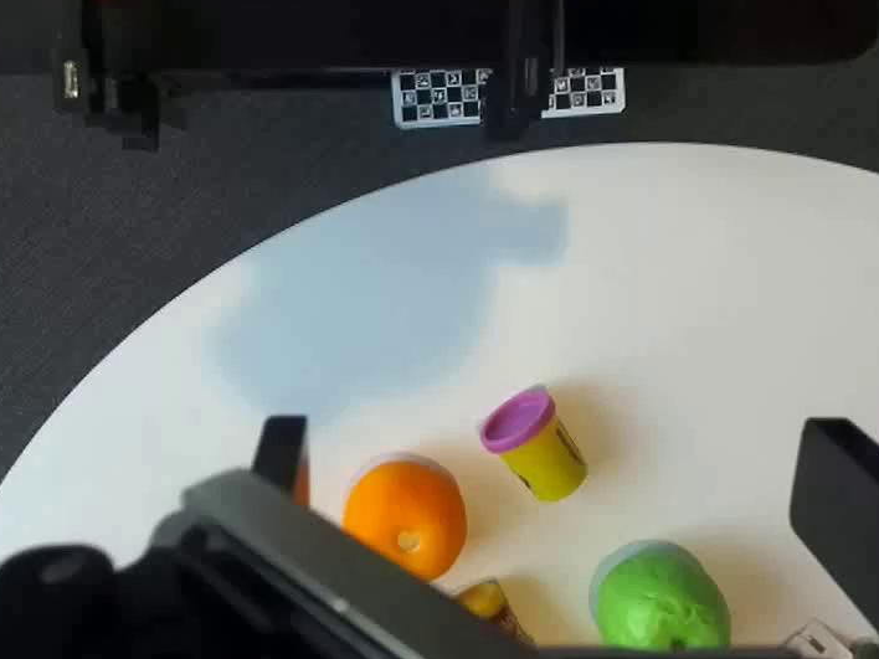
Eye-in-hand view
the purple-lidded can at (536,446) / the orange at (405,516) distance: 8.8 centimetres.
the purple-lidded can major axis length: 6.8 centimetres.
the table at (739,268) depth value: 55.5 centimetres.
